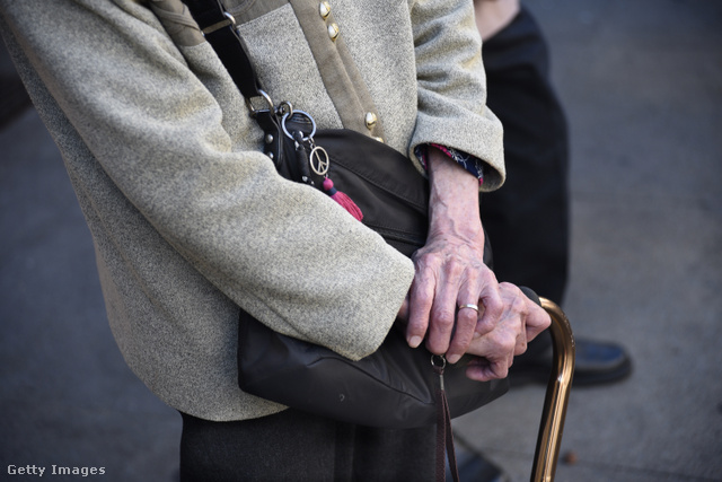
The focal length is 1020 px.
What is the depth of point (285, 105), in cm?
95.1
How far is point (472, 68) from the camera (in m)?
1.095
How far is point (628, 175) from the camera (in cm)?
249.5
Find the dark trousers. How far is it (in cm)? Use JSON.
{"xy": [528, 164], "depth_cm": 170.9}
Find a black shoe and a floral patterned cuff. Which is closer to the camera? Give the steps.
Black shoe: at (584, 365), depth ≈ 180.1 cm
Floral patterned cuff: at (457, 157), depth ≈ 104.0 cm
Comparison: 104.0 < 180.1
Closer to the camera: floral patterned cuff
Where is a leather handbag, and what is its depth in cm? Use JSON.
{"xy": [394, 361], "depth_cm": 96.5}
